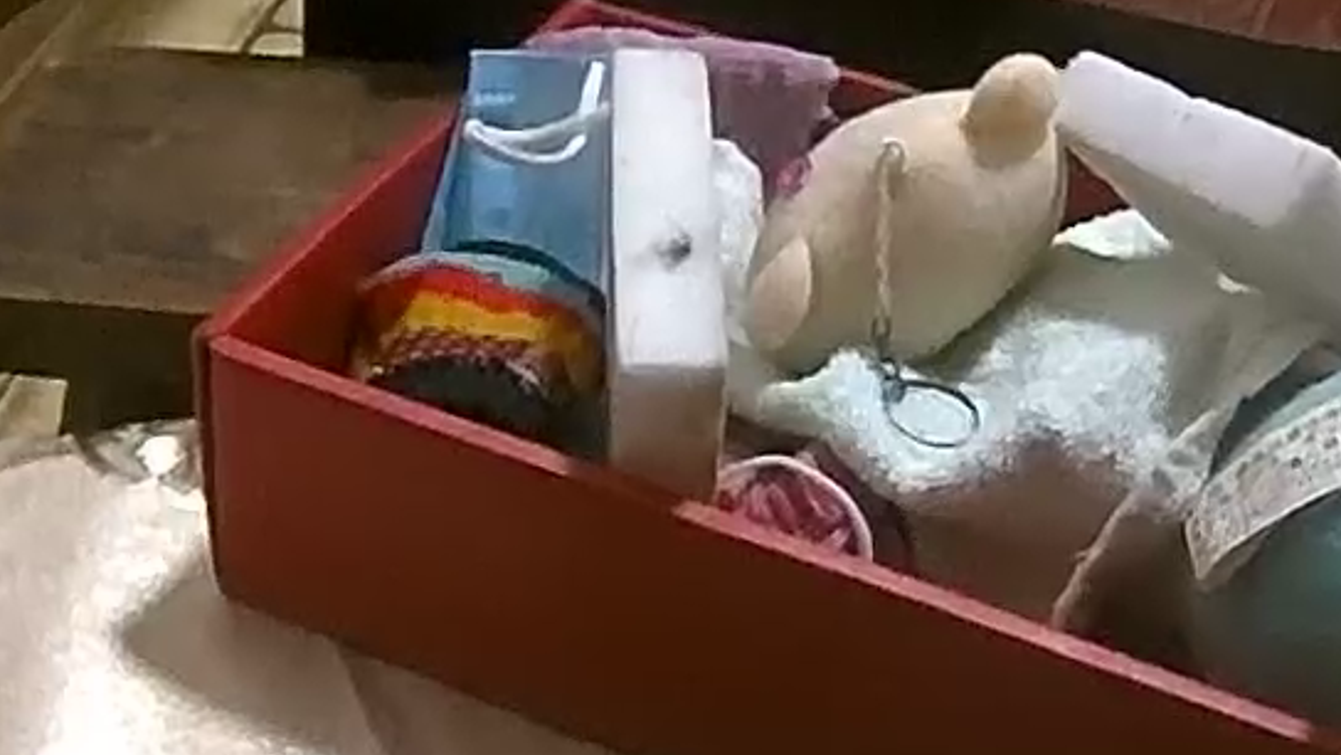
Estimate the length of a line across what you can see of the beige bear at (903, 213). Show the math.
Real size ≈ 5.2 cm
Endpoints: (867, 115), (953, 343)
Size in pixels = sqrt((953 - 867)^2 + (343 - 115)^2) = 244 px
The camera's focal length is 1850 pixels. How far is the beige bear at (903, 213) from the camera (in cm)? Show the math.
Distance from the camera = focal length * real size / size in pixels = 1850 * 5.2 / 244 = 39.4 cm
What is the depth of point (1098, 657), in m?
0.318
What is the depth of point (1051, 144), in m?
0.389
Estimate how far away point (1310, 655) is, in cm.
31.1
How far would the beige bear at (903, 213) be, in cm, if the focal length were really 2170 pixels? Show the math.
Distance from the camera = focal length * real size / size in pixels = 2170 * 5.2 / 244 = 46.2 cm
